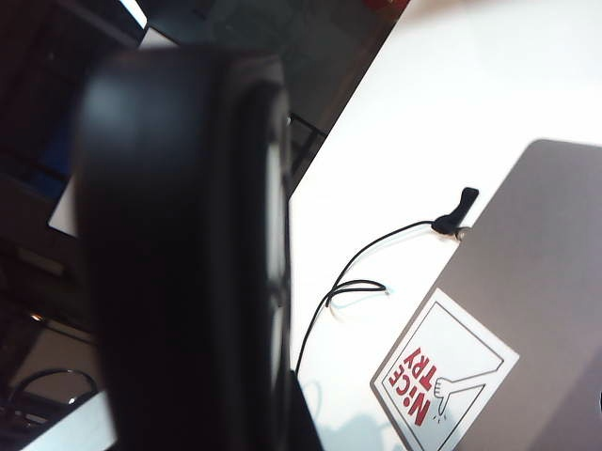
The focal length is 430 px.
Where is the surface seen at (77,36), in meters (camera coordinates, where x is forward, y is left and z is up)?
(3.472, 1.851, 1.523)

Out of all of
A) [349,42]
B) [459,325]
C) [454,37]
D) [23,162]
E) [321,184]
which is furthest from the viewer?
[23,162]

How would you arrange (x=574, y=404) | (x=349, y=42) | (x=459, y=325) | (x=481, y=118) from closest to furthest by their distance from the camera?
(x=574, y=404) < (x=459, y=325) < (x=481, y=118) < (x=349, y=42)

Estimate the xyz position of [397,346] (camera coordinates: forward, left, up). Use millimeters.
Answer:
(334, -71, -95)

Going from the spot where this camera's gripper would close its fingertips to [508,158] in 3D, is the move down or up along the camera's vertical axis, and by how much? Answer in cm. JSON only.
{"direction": "up", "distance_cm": 9.2}

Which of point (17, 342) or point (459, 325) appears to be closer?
point (459, 325)

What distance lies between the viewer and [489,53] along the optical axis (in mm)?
464

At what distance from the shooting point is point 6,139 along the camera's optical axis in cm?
364.0

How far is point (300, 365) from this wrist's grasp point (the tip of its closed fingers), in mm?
417

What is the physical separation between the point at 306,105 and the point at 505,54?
3186 mm

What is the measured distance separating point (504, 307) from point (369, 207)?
0.924ft

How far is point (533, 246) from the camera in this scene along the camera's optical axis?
26.9cm

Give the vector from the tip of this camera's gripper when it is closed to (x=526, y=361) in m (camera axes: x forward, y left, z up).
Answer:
(0.141, -0.130, -0.038)

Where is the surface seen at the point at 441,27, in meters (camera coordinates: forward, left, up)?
(0.607, -0.191, 0.278)

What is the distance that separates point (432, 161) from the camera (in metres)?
0.46

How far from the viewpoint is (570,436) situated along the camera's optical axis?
7.85 inches

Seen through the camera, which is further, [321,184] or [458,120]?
[321,184]

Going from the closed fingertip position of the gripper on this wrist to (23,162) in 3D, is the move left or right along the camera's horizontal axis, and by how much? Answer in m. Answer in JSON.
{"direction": "left", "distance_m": 2.414}

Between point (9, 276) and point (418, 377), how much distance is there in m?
4.42

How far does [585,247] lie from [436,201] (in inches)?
7.19

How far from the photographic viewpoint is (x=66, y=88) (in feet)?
11.73

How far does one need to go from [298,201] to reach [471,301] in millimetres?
525

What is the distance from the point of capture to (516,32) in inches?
17.25

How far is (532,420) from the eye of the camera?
218 millimetres

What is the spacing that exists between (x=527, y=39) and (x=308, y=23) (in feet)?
10.54

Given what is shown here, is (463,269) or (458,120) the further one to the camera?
(458,120)

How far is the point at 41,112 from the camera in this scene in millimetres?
3617
